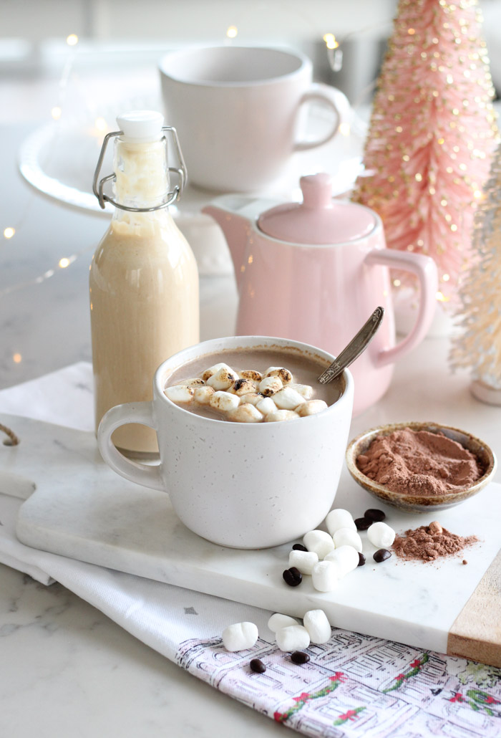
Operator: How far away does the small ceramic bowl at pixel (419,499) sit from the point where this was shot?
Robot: 67.7cm
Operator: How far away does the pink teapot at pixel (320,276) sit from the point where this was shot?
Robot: 75.2cm
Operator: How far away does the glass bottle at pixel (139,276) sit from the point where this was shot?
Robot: 70.4cm
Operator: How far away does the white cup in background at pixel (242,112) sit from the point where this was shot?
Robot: 88.2cm
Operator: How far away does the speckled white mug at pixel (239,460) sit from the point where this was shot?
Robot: 63.1cm
